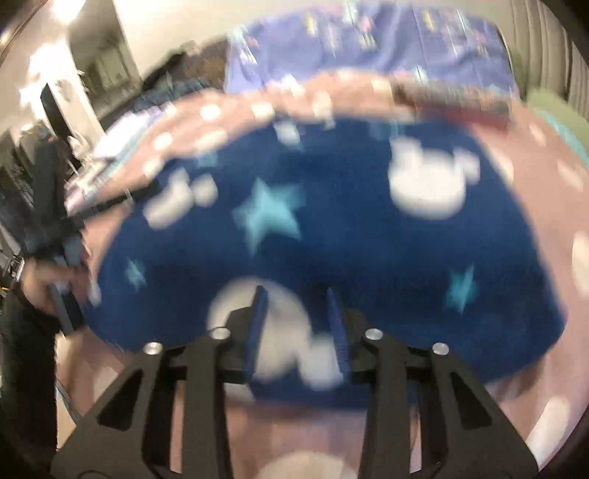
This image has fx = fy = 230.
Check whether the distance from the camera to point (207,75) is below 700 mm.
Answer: no
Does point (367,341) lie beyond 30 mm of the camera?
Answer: yes
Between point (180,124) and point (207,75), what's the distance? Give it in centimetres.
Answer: 62.1 cm
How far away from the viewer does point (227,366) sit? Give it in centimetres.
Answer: 6.3 cm
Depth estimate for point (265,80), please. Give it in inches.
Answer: 35.6 in
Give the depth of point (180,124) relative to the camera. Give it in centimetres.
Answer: 66.0 cm
